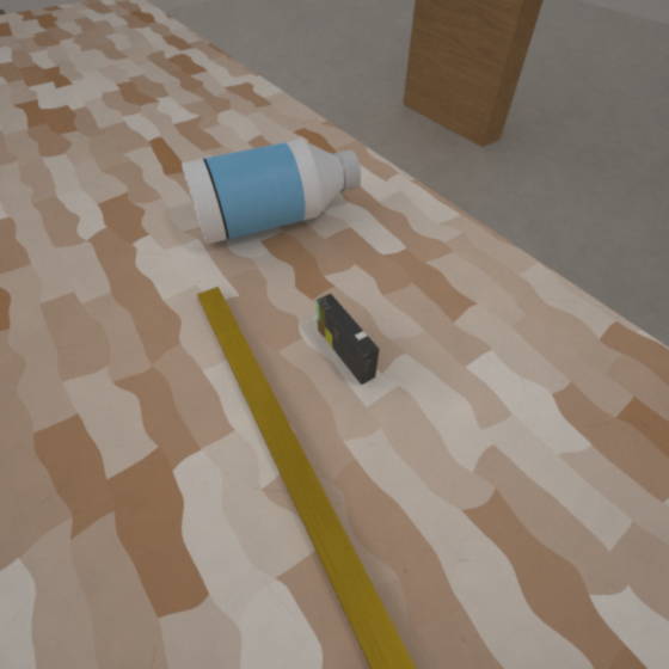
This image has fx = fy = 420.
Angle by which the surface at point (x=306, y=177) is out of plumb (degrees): 36
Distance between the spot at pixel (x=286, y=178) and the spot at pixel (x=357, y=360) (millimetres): 149
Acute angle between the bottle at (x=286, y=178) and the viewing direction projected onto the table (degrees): 68
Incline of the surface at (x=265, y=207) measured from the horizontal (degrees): 82
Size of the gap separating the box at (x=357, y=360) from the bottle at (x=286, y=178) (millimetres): 93
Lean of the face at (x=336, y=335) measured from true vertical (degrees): 1
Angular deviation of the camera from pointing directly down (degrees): 39
